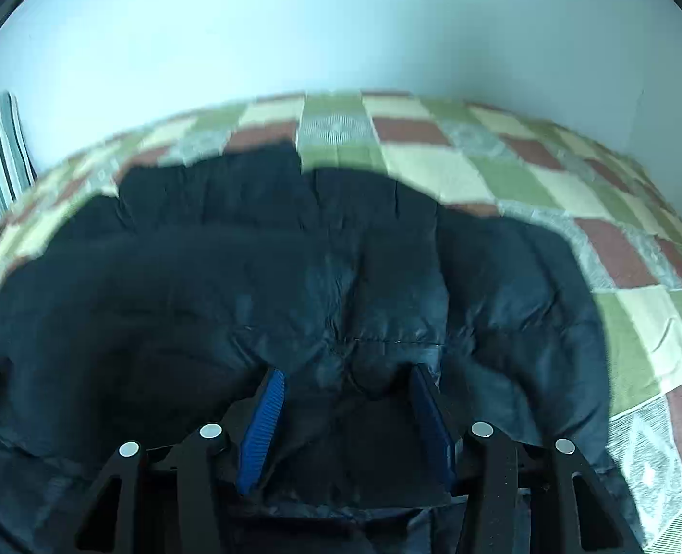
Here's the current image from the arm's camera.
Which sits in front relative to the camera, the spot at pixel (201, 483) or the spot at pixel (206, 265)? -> the spot at pixel (201, 483)
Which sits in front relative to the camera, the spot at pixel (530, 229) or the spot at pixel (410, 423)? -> the spot at pixel (410, 423)
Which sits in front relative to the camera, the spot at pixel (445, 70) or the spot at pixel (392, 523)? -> the spot at pixel (392, 523)
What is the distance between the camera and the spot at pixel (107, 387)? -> 10.6 centimeters
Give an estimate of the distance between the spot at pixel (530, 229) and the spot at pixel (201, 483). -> 21.3 centimeters
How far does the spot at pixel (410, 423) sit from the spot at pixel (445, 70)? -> 64.7 centimeters
